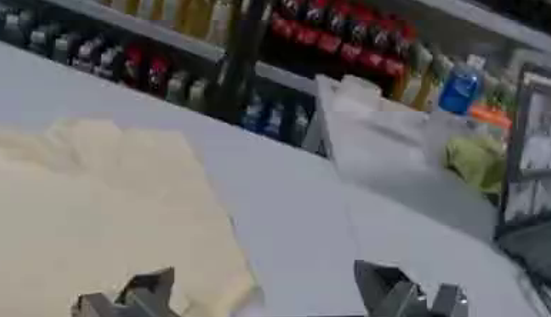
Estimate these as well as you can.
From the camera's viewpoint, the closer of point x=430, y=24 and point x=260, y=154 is point x=260, y=154.
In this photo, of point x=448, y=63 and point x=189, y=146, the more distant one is point x=448, y=63.
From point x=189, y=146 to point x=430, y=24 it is 1379 mm.
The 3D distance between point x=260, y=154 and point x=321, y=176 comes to 93 mm.
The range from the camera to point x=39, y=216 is 378 mm.
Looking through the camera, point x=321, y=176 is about 673 mm away.
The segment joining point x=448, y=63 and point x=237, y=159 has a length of 1078 mm.
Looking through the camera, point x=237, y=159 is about 623 mm away.
